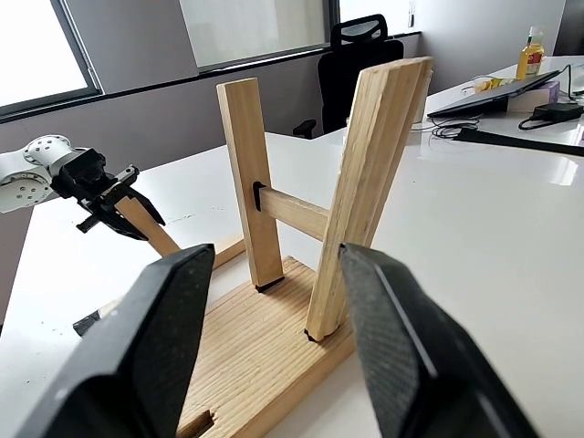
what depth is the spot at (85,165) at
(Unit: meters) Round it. 0.31 meters
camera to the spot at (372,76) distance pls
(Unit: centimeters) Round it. 13 centimeters
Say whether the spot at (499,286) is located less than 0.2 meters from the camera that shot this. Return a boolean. false
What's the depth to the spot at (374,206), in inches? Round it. 7 inches
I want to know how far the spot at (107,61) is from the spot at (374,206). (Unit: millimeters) 1322 millimeters
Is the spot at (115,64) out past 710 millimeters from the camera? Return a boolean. true
